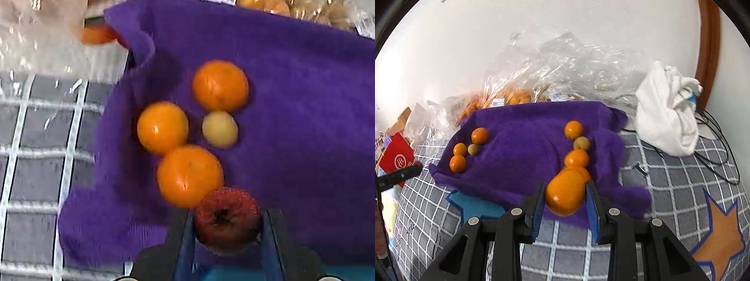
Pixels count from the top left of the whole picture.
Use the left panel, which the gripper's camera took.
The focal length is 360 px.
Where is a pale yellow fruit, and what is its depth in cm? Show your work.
Location: (219, 129)
Edge pixels: (220, 111), (220, 149)
Size in pixels = 149 - 111 = 38 px
Physical size: about 2.5 cm
Distance = focal length * physical size / size in pixels = 360 * 2.5 / 38 = 23.7 cm
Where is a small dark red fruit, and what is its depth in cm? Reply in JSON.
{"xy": [227, 219], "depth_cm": 11.3}
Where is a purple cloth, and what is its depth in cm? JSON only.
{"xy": [326, 131], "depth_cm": 28.7}
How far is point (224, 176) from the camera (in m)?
0.24
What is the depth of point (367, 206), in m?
0.25
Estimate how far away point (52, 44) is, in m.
0.25
